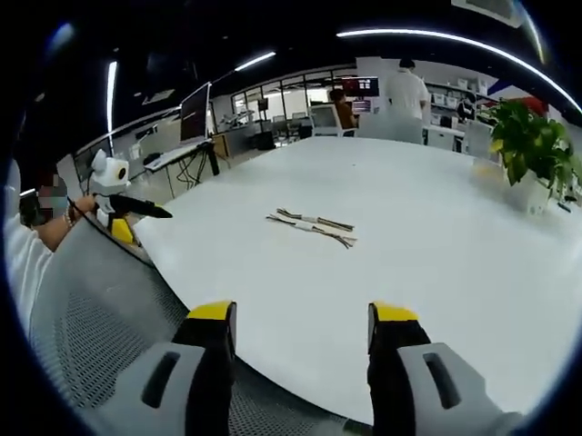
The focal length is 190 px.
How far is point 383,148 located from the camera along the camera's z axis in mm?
811

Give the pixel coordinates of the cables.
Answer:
(315, 226)

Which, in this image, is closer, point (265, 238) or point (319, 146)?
point (265, 238)

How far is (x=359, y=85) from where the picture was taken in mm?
2818

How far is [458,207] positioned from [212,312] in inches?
19.06

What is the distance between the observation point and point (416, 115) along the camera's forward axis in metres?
1.91

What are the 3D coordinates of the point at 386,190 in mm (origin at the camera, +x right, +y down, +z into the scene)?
(216, -76, 427)

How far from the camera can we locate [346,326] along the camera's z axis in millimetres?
176

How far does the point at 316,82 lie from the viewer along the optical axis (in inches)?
179.49

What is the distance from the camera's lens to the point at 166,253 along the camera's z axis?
0.32 m

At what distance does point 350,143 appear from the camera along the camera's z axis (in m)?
0.94

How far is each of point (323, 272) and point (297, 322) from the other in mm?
80

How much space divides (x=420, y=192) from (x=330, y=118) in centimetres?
211.2

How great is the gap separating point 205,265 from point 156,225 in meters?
0.29

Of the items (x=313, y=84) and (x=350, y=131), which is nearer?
(x=350, y=131)

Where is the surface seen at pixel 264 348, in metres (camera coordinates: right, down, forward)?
(-0.034, 0.131, 0.165)

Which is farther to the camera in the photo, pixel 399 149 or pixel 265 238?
pixel 399 149

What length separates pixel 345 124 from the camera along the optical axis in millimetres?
2315
